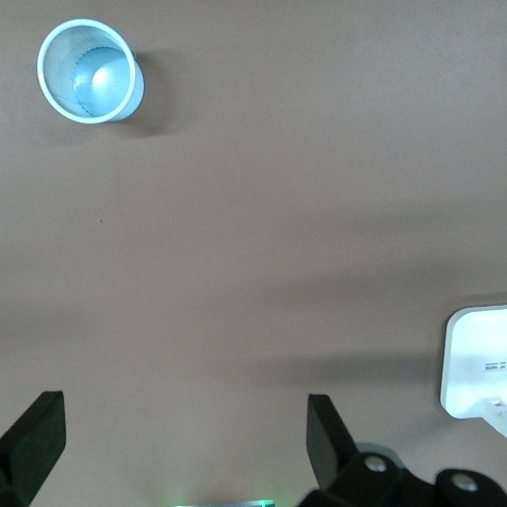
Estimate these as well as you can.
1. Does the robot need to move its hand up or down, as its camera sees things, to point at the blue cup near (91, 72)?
Nudge it up.
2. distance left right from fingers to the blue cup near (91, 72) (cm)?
About 13.0 cm left.
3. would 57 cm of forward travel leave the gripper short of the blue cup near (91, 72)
No.
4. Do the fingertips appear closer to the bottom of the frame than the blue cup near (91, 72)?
Yes.
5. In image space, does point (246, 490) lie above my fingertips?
No.
